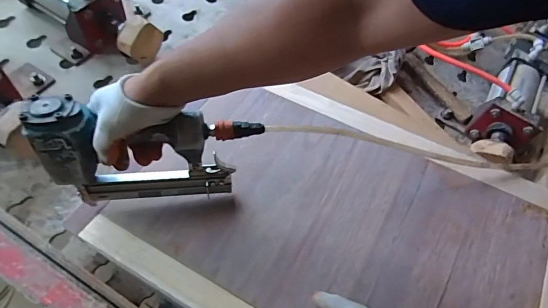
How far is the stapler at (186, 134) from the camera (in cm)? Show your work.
Opposite edges: (26, 102), (259, 134)
Physical size ≈ 30.5 cm
Apparent size = sqrt((259 - 26)^2 + (134 - 102)^2) = 235 px
Focal length ≈ 370 px
Distance = focal length * physical size / apparent size = 370 * 30.5 / 235 = 48.0 cm
